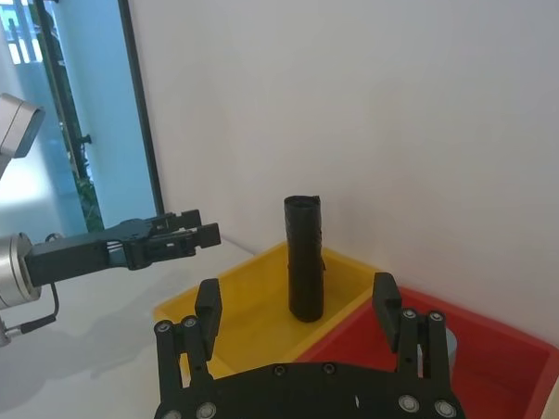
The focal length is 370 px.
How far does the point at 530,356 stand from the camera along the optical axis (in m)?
0.328

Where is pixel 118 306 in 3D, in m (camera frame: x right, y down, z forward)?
(-0.239, 0.144, 0.540)

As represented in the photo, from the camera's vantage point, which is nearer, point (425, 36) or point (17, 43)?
point (425, 36)

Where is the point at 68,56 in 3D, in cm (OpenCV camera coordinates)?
(-75.9, -55.2, 130.7)

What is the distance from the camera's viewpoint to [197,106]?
2.221ft

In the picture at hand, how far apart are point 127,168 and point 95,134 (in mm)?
280

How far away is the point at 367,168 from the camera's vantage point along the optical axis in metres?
0.436

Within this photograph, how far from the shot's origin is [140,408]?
0.376 meters

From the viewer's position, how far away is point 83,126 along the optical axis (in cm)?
140.0

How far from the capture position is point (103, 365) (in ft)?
1.425

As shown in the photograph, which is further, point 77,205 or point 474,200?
point 77,205

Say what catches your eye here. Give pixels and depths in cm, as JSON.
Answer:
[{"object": "roll", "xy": [304, 259], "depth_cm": 43.8}]

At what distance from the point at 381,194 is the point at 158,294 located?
36.4cm

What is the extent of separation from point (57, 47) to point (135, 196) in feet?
2.347

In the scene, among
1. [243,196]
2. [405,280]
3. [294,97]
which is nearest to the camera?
[405,280]

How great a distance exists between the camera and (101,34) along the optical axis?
1022mm

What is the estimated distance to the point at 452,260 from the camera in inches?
15.23

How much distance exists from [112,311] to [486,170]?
51.1cm
